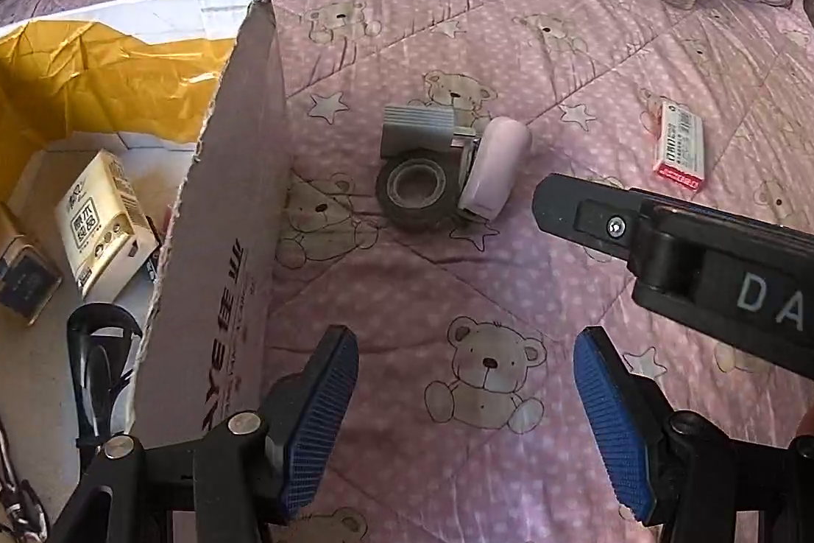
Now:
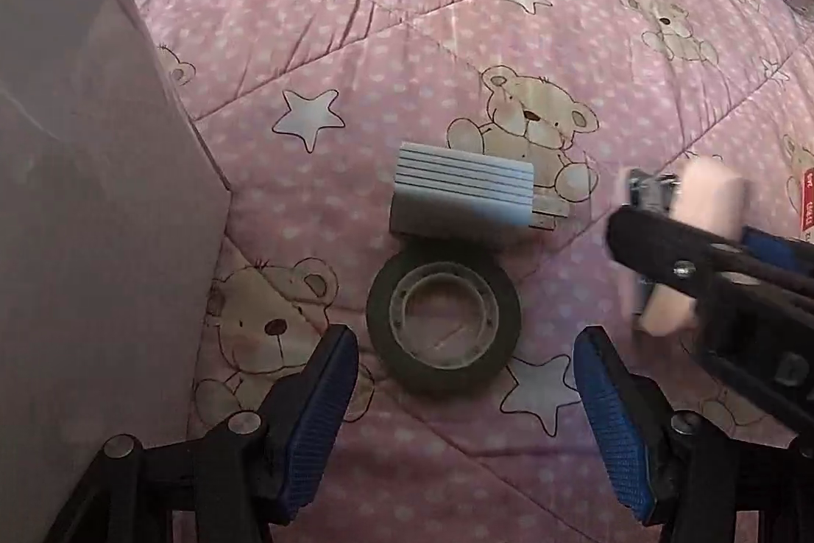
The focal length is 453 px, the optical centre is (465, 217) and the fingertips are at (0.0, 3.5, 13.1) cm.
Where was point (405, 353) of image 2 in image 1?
[396, 205]
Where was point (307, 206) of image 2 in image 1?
[333, 149]
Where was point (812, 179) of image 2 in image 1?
[661, 110]
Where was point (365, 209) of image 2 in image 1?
[365, 148]
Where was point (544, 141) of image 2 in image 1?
[463, 107]
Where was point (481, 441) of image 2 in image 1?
[441, 254]
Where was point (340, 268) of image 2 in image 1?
[355, 176]
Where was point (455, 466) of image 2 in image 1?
[426, 269]
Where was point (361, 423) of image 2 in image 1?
[373, 248]
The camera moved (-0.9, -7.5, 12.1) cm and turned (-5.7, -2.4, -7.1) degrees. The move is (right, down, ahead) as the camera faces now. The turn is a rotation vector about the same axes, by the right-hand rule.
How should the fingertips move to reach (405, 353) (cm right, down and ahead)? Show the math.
Same point in image 1: (396, 205)
Lens distortion: small
With the camera's turn undone = (396, 205) rotated by (5.7, 2.4, 7.1) degrees = (420, 153)
Disparity in y = 153 - 353 = -200 px
Pixels from centre = 153 - 217 = -64 px
Depth = (focal length * move down - pixels from centre * move ahead) / disparity = (453 * (-7.5) - (-64) * 12.1) / (-200) = (-3397.5 - (-774.4)) / (-200) = -2623.1 / (-200) = 13.1 cm
Right of the camera = (x - centre x) * depth / focal length = (405 - 465) * 13.1 / 453 = -1.7 cm
Down from the camera = (y - centre y) * depth / focal length = (353 - 217) * 13.1 / 453 = 3.9 cm
Offset = (right, down, depth) - fingertips = (-1.7, 3.9, 13.1) - (0.0, 3.5, 13.1) = (-1.7, 0.4, 0.0) cm
Is that point where the fingertips would close? yes
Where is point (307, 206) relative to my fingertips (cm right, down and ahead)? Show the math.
Same point in image 1: (333, 149)
Lens distortion: small
With the camera's turn undone = (333, 149) rotated by (5.7, 2.4, 7.1) degrees = (363, 88)
Disparity in y = 88 - 206 = -118 px
Pixels from centre = 88 - 217 = -129 px
Depth = (focal length * move down - pixels from centre * move ahead) / disparity = (453 * (-7.5) - (-129) * 12.1) / (-118) = (-3397.5 - (-1560.9)) / (-118) = -1836.6 / (-118) = 15.6 cm
Right of the camera ~ -5.7 cm
Down from the camera ~ -0.4 cm
Offset = (right, down, depth) - fingertips = (-5.7, -0.4, 15.6) - (0.0, 3.5, 13.1) = (-5.7, -3.9, 2.5) cm
Is that point where the fingertips would close? no
